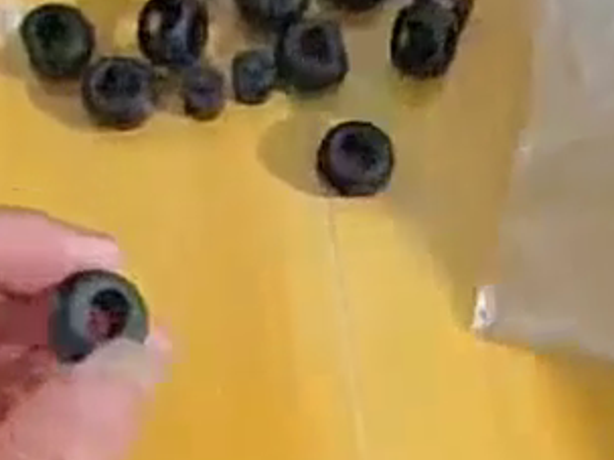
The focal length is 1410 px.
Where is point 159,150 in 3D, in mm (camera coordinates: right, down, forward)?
(-35, -19, 332)

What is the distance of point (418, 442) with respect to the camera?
316 millimetres

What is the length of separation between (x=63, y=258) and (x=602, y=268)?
5.12 inches

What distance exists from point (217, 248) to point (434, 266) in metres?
0.050

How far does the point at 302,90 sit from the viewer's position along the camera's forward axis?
334 millimetres

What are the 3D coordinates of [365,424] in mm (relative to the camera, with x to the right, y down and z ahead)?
(13, 44, 317)

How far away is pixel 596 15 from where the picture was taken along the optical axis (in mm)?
326

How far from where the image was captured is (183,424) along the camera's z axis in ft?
1.028

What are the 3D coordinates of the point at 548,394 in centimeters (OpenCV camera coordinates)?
(5.4, 3.7, 31.5)

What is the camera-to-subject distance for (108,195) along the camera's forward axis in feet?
1.079

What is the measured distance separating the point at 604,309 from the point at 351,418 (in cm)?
6.2

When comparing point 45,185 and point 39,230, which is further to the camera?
point 45,185

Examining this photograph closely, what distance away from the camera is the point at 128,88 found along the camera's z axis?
0.333 metres

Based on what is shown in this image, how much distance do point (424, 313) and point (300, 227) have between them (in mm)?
35

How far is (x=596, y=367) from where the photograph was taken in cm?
31.5

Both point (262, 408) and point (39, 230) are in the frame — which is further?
point (262, 408)

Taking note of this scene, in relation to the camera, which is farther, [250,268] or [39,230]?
[250,268]

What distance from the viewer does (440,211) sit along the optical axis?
1.083 feet

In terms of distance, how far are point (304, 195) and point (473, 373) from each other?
5.7 cm

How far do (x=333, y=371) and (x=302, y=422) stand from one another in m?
0.013

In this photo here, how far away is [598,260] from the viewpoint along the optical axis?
320 mm
